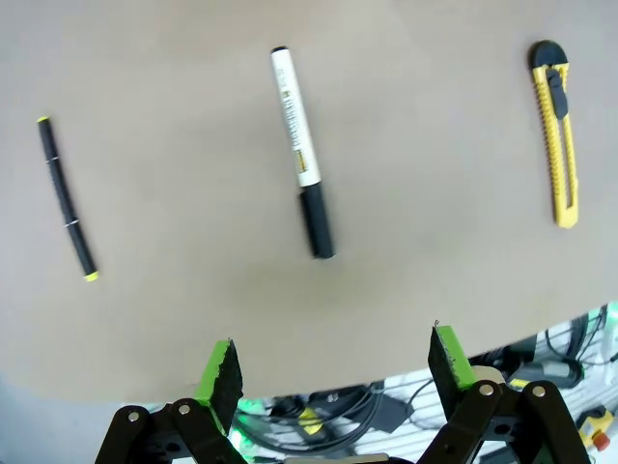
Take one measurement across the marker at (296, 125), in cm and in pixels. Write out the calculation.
Physical size ≈ 13.9 cm
Edges: (281, 46), (323, 259)
Size in the image = sqrt((323 - 281)^2 + (259 - 46)^2) = 217 px
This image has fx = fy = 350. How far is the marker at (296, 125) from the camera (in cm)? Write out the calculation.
Depth = focal length * physical size / size in the image = 350 * 13.9 / 217 = 22.4 cm
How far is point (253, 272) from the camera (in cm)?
24.3
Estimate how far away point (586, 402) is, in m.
0.502
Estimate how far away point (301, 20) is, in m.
0.193
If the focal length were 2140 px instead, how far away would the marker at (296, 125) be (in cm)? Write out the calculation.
Depth = focal length * physical size / size in the image = 2140 * 13.9 / 217 = 137.1 cm
